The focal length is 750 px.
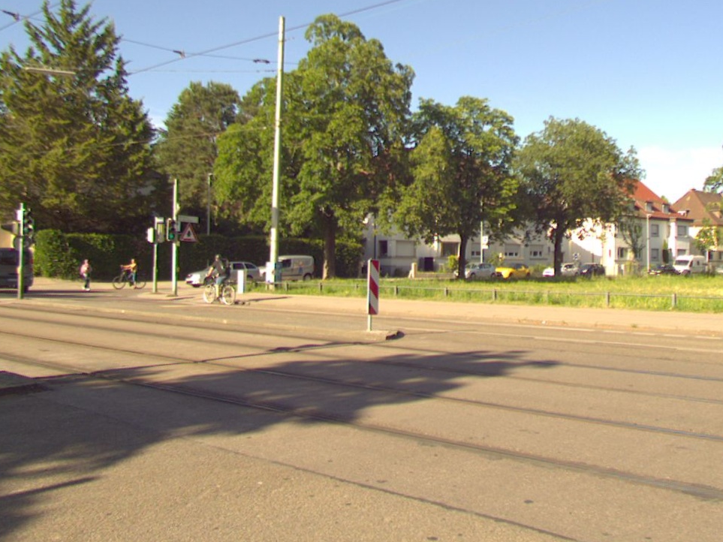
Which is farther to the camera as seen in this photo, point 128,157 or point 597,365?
point 128,157

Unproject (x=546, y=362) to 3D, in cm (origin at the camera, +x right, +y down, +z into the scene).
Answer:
(259, 124, 1039)

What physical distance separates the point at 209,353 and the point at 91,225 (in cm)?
3945

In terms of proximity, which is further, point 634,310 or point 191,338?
point 634,310

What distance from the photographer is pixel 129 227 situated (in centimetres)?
5065

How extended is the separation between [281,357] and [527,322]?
32.7 ft

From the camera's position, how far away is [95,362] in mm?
10938

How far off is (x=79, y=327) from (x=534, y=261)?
66.8 metres

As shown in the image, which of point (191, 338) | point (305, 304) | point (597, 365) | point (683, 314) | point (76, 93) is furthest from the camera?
point (76, 93)

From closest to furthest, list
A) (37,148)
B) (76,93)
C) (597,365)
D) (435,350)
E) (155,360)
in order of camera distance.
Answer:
(597,365) → (155,360) → (435,350) → (37,148) → (76,93)

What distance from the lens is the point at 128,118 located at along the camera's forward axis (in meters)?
48.2

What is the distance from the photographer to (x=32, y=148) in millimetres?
45520

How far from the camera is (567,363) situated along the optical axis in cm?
1018

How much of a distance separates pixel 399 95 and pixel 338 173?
210 inches

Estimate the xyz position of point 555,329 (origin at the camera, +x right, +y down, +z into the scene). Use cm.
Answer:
(462, 135, 1768)

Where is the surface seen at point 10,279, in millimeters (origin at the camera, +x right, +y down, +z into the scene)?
(-14649, 325, 32434)

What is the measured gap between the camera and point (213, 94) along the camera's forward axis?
250 ft

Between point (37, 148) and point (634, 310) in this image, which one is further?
point (37, 148)

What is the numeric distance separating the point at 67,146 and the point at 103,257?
6.85 metres

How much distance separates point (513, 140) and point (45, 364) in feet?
123

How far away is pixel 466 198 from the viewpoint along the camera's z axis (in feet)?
137

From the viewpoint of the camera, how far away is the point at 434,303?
25.6m

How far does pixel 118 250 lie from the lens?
4751cm
